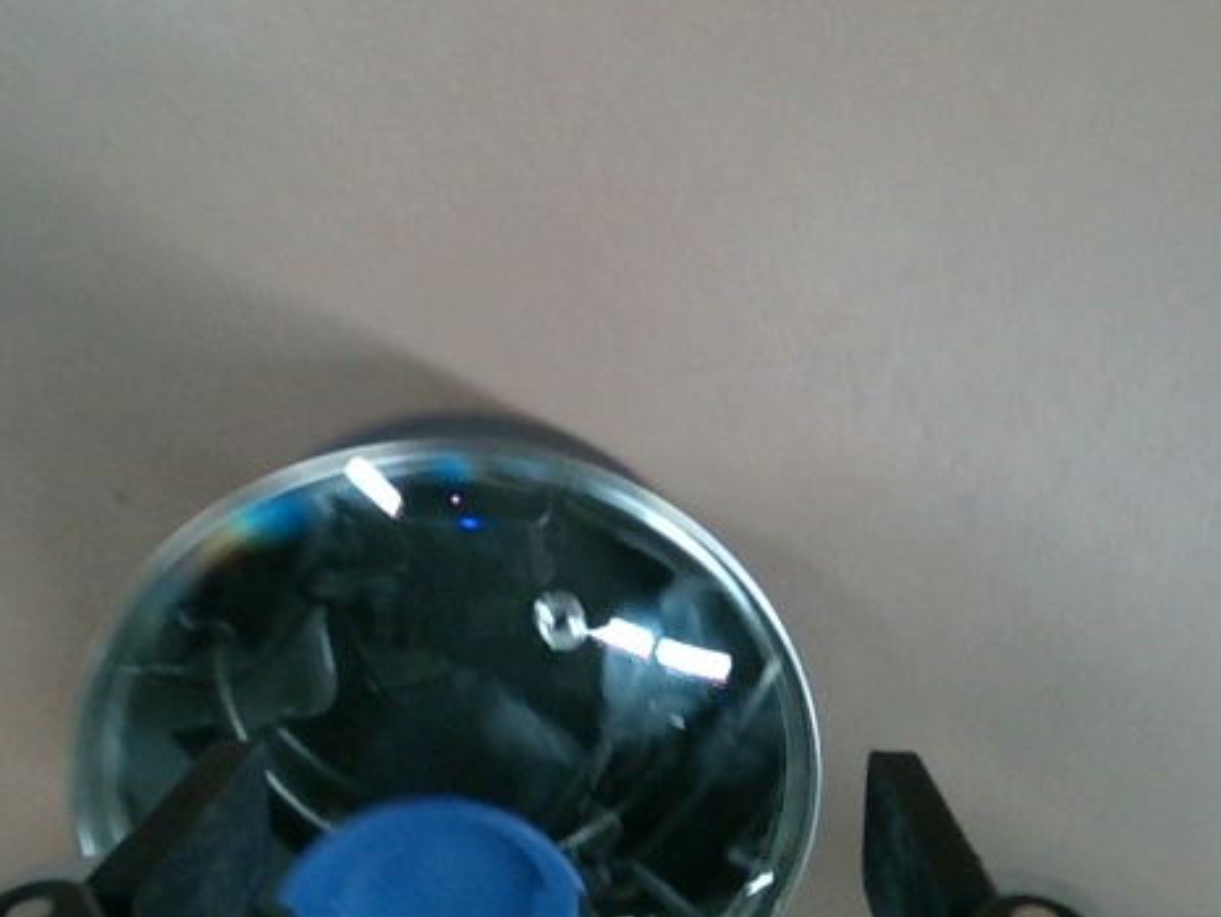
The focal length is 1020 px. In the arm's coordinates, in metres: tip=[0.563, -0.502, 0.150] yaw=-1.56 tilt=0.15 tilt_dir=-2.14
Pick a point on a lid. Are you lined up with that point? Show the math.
Lid: at (470, 617)
Spot straight below the gripper: (546, 619)
Error right in the image ≈ -0.018 m
Error up in the image ≈ 0.001 m
Image right, in the arm's axes = (cos(yaw), sin(yaw)) = (cos(-1.56), sin(-1.56)) = (0.011, -1.000)
Image up, in the arm's axes = (-sin(yaw), cos(yaw)) = (1.000, 0.011)
Move = error right * image right + error up * image up = -0.018 * (0.011, -1.000) + 0.001 * (1.000, 0.011) = (0.001, 0.018) m
New position = tip + move = (0.563, -0.502) + (0.001, 0.018) = (0.564, -0.484) m
Distance to move = sqrt(0.001^2 + 0.018^2) = 0.018 m
Lined up (within 0.02 m)? 0.018 < 0.02, so yes
